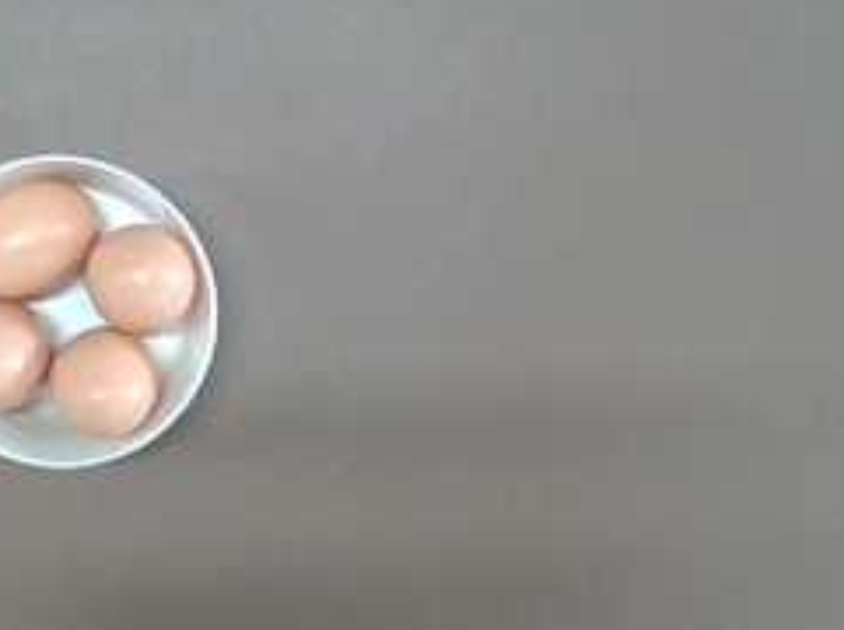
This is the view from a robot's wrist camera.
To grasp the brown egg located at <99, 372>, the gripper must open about 4.2 cm.
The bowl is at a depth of 52.8 cm.
